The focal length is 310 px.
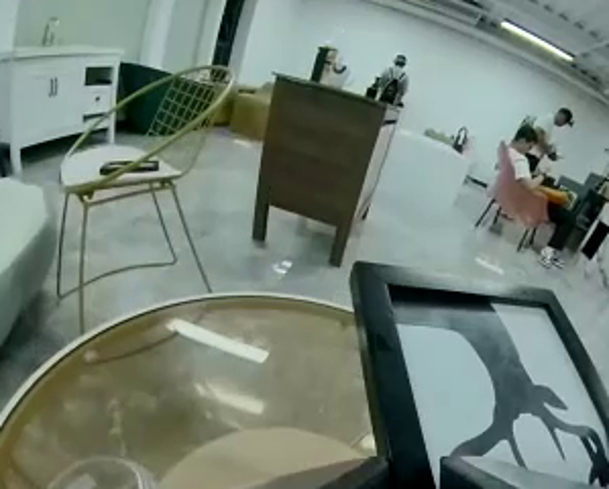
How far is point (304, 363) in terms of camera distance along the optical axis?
1.515 ft

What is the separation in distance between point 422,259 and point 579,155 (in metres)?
4.73

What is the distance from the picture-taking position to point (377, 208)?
2333 millimetres

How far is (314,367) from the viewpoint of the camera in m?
0.46

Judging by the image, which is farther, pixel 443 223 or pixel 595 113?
pixel 595 113

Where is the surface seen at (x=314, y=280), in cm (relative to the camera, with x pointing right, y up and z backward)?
(4.0, -14.9, -132.1)

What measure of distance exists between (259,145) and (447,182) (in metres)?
1.94

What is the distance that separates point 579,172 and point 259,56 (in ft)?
18.00

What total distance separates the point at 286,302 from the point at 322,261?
3.265 feet

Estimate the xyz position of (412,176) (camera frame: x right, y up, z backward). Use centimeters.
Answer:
(92.5, 63.8, -266.1)

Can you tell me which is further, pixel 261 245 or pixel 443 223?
pixel 443 223

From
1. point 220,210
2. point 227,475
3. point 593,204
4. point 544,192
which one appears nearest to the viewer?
point 227,475

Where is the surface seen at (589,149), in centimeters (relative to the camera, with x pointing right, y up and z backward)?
(455.9, 191.8, -378.7)

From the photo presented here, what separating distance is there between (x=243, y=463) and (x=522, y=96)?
18.777 feet

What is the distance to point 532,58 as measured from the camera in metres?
3.78

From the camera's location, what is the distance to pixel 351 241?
68.09 inches

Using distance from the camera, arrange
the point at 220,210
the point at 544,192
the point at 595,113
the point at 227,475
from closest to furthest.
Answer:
the point at 227,475 → the point at 220,210 → the point at 544,192 → the point at 595,113

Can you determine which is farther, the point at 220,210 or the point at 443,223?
the point at 443,223

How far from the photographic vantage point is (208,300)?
44.8 centimetres

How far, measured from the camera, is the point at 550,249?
2.17 metres

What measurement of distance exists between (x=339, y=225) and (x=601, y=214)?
9.954ft

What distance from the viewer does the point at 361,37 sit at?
15.442 feet

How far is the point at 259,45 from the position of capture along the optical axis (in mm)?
4566
